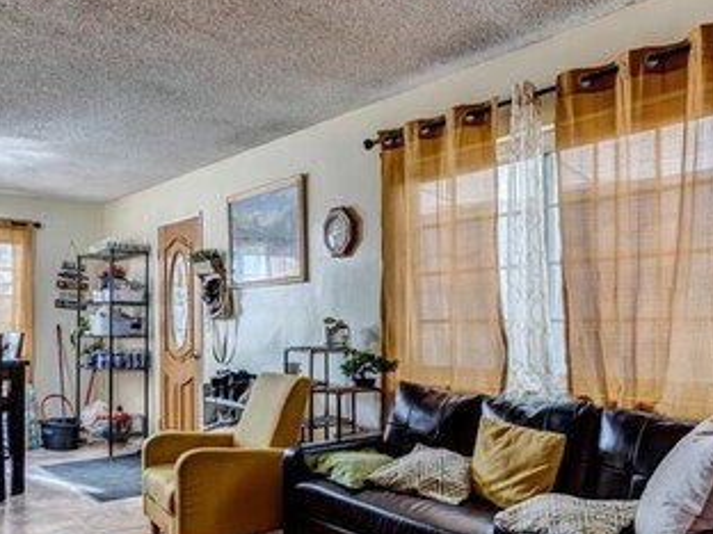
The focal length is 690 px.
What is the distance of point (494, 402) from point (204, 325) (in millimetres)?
3325

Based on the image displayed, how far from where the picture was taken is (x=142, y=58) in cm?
335

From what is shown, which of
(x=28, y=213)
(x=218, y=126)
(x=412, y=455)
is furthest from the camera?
(x=28, y=213)

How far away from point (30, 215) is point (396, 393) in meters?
4.82

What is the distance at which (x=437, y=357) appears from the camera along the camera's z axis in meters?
3.49

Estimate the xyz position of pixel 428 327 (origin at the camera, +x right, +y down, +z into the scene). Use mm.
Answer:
(380, 320, 3546)

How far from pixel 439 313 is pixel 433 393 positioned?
0.41m

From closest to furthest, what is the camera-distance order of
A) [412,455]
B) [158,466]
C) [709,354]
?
[709,354] < [412,455] < [158,466]

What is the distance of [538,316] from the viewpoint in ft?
9.94

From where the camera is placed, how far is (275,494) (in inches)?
132

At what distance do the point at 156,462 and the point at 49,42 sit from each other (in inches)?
83.8

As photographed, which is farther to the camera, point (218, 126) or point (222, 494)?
point (218, 126)

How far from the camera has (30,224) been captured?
6839mm

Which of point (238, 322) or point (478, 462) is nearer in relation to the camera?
point (478, 462)

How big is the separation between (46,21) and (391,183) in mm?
1772

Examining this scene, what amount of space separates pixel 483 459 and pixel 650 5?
1.97 metres

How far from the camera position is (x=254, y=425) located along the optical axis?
12.3ft

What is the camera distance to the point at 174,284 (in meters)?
6.29

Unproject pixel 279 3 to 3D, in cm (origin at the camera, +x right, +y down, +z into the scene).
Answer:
(-29, -101, 277)

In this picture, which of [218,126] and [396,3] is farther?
[218,126]

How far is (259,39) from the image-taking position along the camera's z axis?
3.14 meters

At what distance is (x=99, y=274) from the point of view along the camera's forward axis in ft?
23.4

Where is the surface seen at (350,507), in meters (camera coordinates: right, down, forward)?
(-0.02, 1.02, 2.85)
